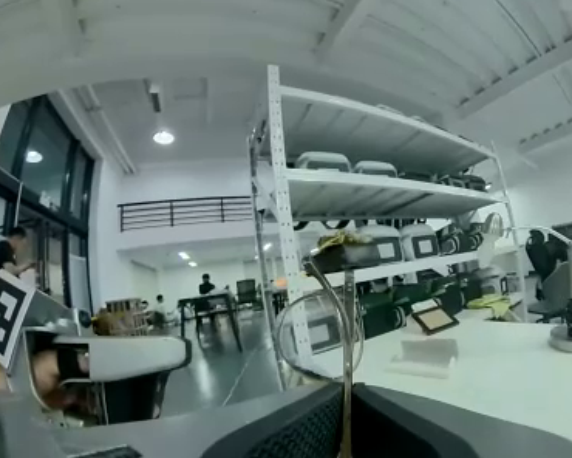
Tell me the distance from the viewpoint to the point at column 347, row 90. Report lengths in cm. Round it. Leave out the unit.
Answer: 214
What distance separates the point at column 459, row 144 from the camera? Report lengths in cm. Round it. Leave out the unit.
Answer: 137
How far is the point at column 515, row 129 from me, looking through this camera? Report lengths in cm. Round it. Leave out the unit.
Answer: 242
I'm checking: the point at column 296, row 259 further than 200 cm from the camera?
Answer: no
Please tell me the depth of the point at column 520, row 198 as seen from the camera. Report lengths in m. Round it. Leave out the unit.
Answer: 3.19
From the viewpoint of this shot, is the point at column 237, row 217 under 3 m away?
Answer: no
